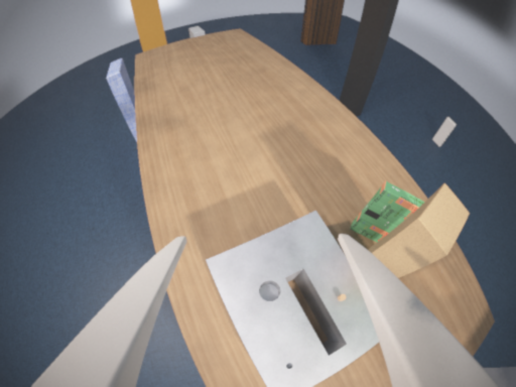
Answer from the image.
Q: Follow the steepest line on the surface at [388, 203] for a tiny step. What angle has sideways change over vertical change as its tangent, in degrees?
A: 0°
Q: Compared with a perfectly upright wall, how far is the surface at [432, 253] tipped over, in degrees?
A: 0°
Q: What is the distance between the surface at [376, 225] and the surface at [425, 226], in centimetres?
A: 17 centimetres
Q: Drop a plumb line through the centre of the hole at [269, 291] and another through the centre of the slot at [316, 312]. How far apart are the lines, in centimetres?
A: 6 centimetres
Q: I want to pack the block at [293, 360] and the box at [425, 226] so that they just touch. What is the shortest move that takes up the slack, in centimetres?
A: 2 centimetres
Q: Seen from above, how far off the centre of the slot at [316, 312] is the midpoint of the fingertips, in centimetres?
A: 8 centimetres
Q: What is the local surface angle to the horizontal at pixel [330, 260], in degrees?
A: 0°
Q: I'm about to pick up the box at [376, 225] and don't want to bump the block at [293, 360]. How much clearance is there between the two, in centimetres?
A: 7 centimetres
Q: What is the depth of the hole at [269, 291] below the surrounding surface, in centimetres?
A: 3 centimetres
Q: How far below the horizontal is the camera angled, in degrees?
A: 58°
